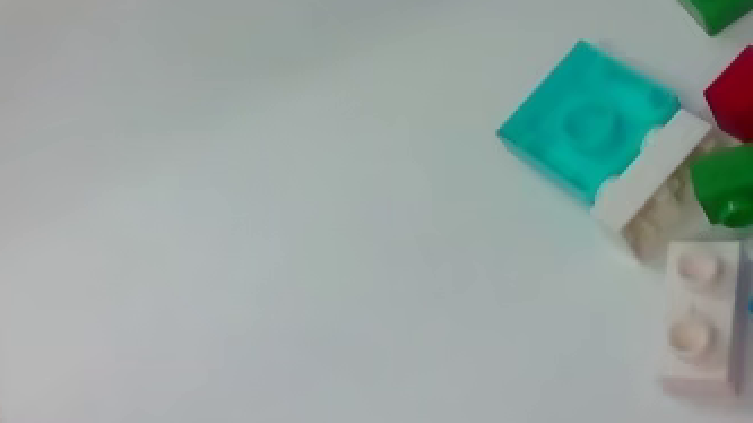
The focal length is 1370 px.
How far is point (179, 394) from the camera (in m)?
0.352
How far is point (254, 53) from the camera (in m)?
0.403
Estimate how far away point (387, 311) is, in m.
0.336
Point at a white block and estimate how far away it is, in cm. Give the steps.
Position in the image: (702, 279)
Edges: (699, 394), (702, 240)
Size in the image = sqrt((702 - 699)**2 + (394 - 240)**2) = 154 px
True size ~ 3.3 cm
Depth = focal length * true size / size in the image = 1370 * 3.3 / 154 = 29.4 cm
